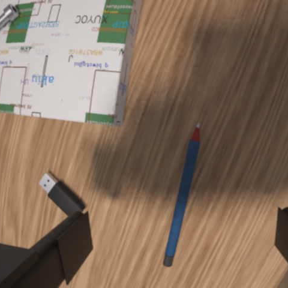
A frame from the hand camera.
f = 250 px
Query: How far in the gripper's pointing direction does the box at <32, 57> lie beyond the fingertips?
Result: 35 millimetres
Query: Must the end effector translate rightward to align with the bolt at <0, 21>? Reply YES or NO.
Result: NO
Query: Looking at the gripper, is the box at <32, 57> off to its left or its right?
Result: Left
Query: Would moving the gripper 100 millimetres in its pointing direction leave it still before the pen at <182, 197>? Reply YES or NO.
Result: NO
